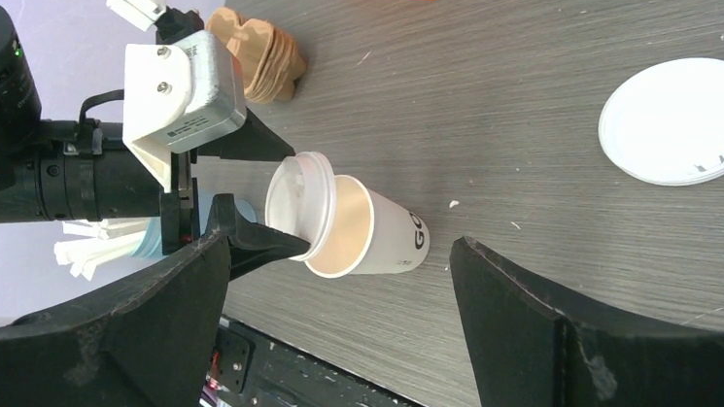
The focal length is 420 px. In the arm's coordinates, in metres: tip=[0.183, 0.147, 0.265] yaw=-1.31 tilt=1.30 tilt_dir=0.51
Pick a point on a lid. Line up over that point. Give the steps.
Lid: at (683, 114)
Spot straight below the gripper: (559, 296)
Gap right in the picture ≈ 0.105 m
Gap up in the picture ≈ 0.118 m
Picture right, in the arm's axes = (cos(yaw), sin(yaw)) = (cos(-1.31), sin(-1.31)) = (0.258, -0.966)
Picture up, in the arm's axes = (-sin(yaw), cos(yaw)) = (0.966, 0.258)
Move = gap right × picture right + gap up × picture up = 0.105 × (0.258, -0.966) + 0.118 × (0.966, 0.258) = (0.141, -0.071) m
Target = tip + move = (0.183, 0.147) + (0.141, -0.071) = (0.324, 0.076) m
Length of the move = √(0.141² + (-0.071)²) = 0.158 m
Lined up to begin with (within 0.02 m)? 0.158 ≥ 0.02, so no
